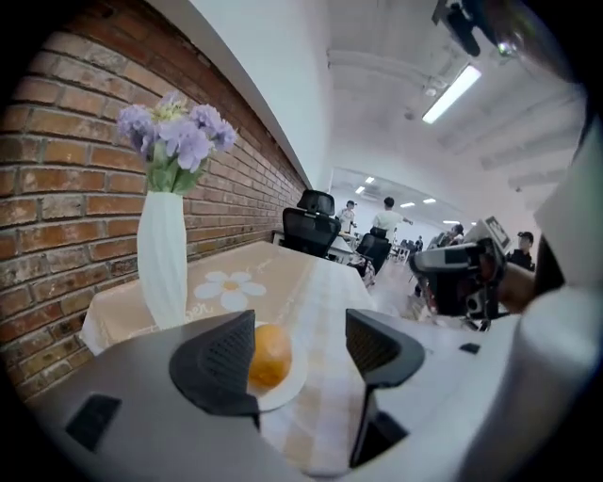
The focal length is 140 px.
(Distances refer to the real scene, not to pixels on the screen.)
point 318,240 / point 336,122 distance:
293.4 centimetres
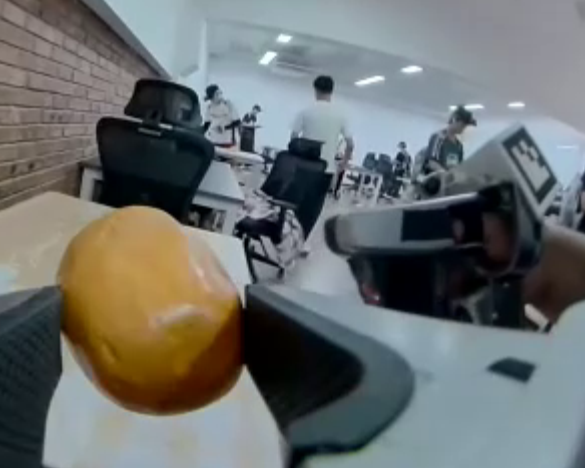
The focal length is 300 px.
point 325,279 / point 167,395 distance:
275.3 centimetres
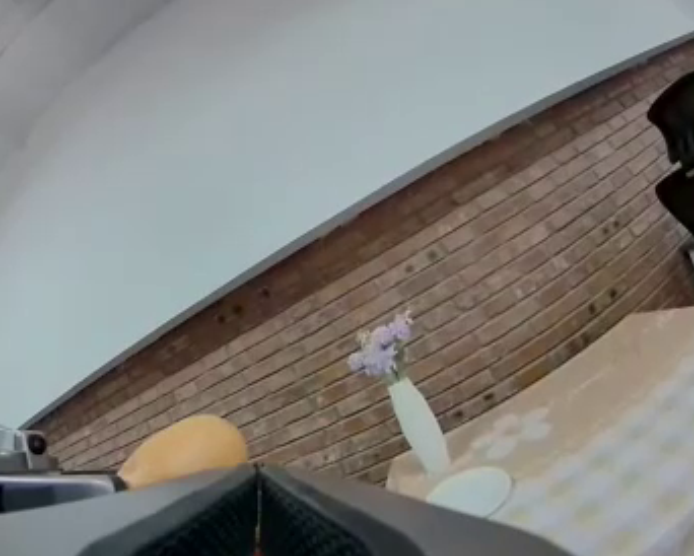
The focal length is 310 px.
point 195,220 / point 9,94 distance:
171.2 centimetres
